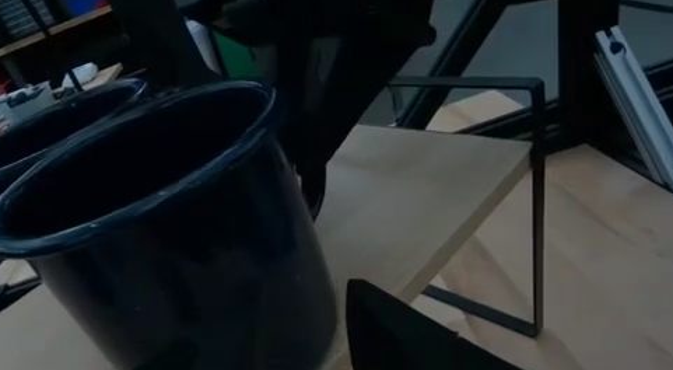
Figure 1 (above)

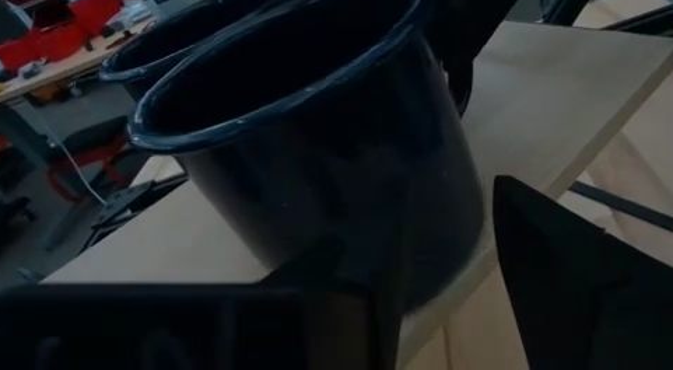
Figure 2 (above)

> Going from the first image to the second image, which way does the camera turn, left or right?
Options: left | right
left
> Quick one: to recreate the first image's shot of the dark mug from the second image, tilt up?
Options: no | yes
yes
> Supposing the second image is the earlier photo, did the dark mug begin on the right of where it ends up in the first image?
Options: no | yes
yes
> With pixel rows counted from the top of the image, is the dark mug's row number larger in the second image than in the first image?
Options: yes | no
no
